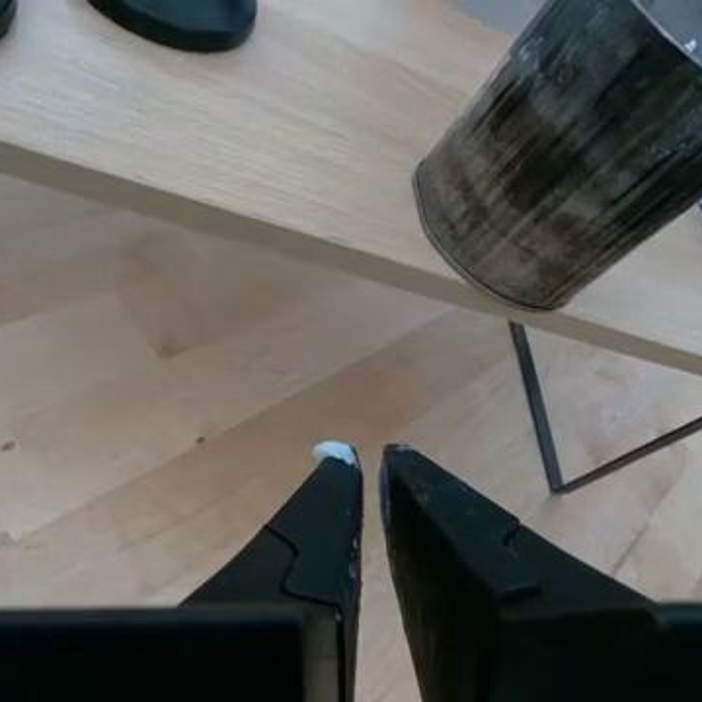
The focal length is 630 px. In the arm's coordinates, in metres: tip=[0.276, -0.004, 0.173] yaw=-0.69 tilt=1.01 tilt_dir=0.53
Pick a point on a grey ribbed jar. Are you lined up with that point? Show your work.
Grey ribbed jar: at (638, 96)
Where the gripper would land if it went straight down: (110, 630)
Offset right in the picture ≈ 0.066 m
Offset up in the picture ≈ 0.102 m
Picture right, in the arm's axes = (cos(yaw), sin(yaw)) = (cos(-0.69), sin(-0.69)) = (0.771, -0.637)
Picture up, in the arm's axes = (-sin(yaw), cos(yaw)) = (0.637, 0.771)
Move = offset right × picture right + offset up × picture up = 0.066 × (0.771, -0.637) + 0.102 × (0.637, 0.771) = (0.116, 0.037) m
New position = tip + move = (0.276, -0.004) + (0.116, 0.037) = (0.392, 0.033) m
Length of the move = √(0.116² + 0.037²) = 0.122 m
Lined up (within 0.02 m)? 0.122 ≥ 0.02, so no
